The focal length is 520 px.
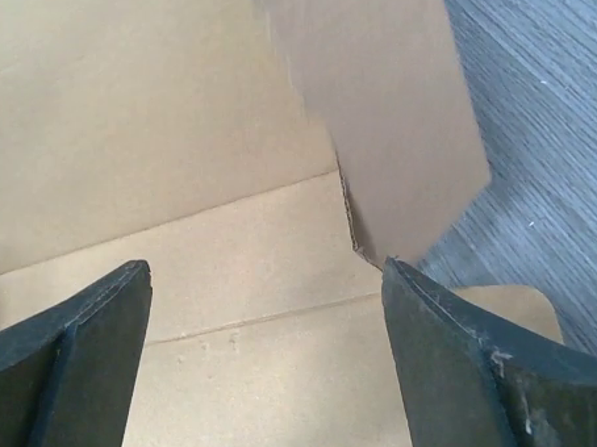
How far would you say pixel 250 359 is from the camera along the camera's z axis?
24.0 cm

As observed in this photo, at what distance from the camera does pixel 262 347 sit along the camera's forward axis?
23.9 centimetres

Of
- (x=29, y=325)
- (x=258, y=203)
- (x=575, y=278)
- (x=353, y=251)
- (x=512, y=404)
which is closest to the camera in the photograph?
(x=512, y=404)

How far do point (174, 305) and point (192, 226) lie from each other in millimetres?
42

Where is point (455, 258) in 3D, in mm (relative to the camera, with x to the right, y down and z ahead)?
(64, 14, 216)

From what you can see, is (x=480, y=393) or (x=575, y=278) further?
(x=575, y=278)

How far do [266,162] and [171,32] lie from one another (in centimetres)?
7.3

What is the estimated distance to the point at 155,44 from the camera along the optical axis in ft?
0.709

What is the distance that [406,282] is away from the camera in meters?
0.126

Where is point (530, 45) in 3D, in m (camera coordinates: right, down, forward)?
(0.099, -0.076, 0.222)

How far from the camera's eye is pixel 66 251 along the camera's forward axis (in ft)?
0.982

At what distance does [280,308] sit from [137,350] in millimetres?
110

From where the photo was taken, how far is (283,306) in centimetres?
24.0

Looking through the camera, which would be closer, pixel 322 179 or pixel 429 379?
pixel 429 379

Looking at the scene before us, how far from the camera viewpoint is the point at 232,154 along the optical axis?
0.246 meters

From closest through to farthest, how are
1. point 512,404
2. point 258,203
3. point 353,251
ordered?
1. point 512,404
2. point 353,251
3. point 258,203

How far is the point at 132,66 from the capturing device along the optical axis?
0.223 metres

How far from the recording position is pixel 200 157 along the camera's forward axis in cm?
25.0

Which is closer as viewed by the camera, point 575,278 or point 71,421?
point 71,421

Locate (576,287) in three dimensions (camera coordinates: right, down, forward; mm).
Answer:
(103, 24, 197)

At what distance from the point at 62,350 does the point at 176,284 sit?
0.584 feet

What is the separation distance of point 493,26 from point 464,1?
0.063 feet

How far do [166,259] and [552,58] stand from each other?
8.00 inches
